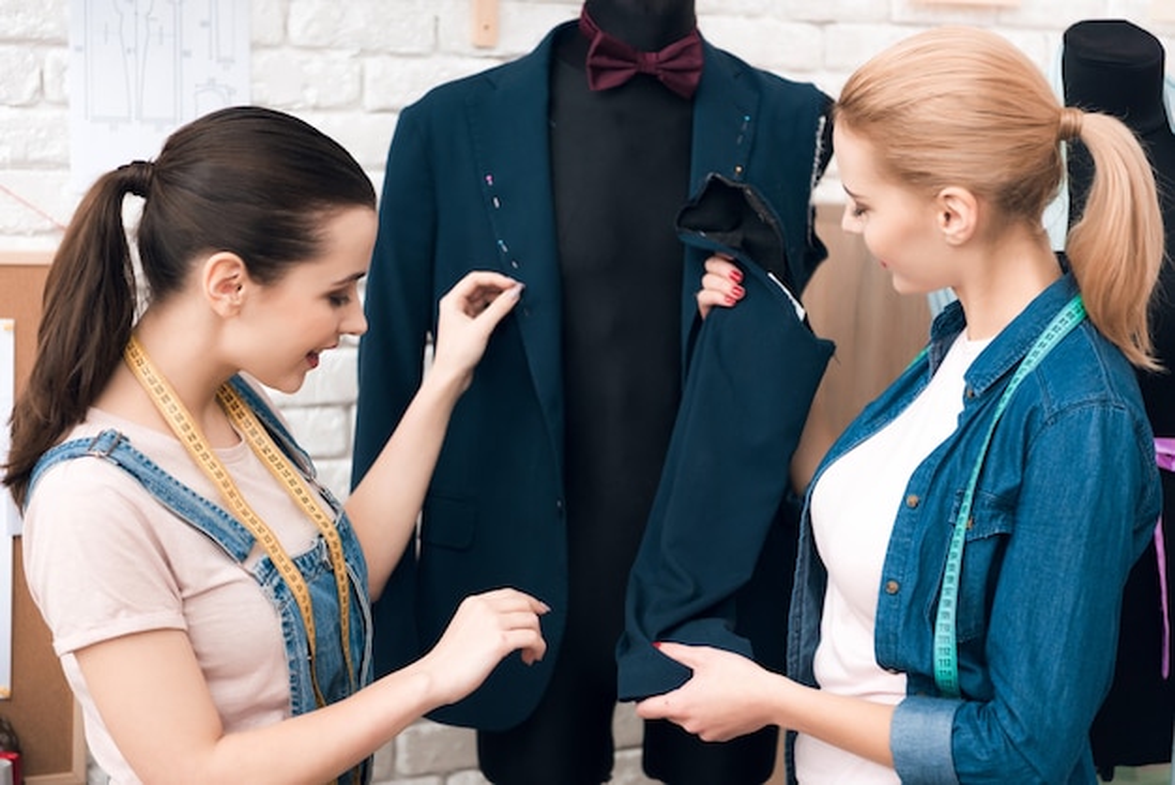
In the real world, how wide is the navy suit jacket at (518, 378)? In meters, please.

0.56

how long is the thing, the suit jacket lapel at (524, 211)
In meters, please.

0.40

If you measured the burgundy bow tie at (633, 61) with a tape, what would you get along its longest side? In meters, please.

0.12

